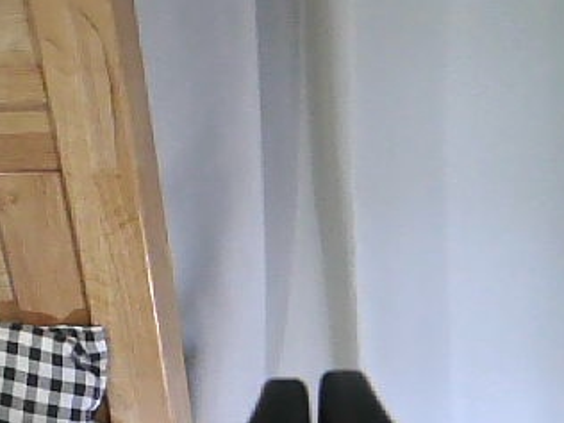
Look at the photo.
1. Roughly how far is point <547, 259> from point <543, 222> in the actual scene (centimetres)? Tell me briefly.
The 3D distance between point <547, 259> and point <543, 222> comes to 4.2 centimetres.
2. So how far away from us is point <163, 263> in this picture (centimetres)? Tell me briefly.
The camera is separated from point <163, 263> by 72.9 centimetres.
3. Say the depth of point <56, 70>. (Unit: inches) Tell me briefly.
Point <56, 70> sits 25.6 inches from the camera.
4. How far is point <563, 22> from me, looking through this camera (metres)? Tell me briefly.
Along the camera's viewing axis, point <563, 22> is 0.728 metres out.
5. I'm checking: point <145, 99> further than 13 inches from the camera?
Yes
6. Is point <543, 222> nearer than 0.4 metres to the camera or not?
No
